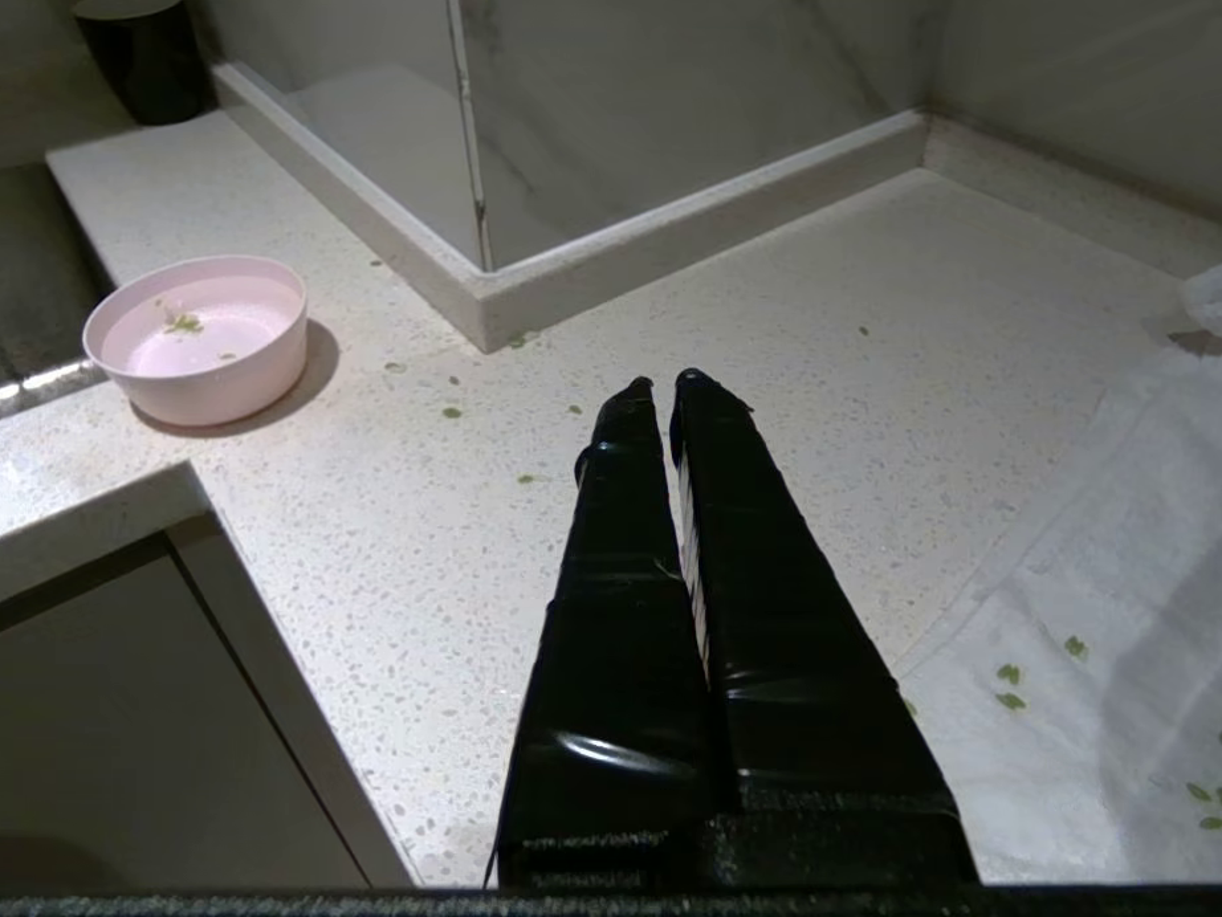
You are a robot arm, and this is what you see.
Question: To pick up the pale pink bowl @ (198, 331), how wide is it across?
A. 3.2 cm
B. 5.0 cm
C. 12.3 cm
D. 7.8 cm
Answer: C. 12.3 cm

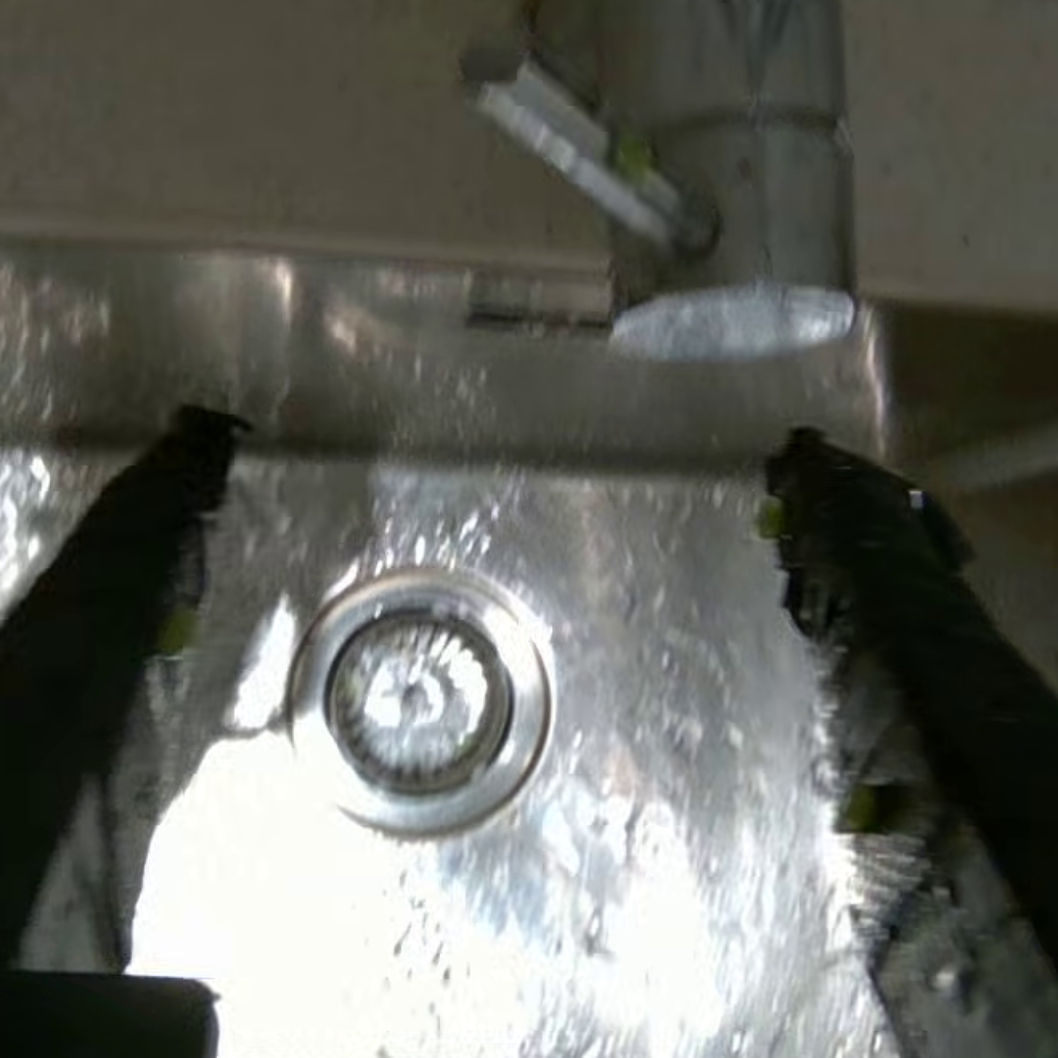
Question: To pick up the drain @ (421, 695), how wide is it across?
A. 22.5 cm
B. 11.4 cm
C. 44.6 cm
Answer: B. 11.4 cm

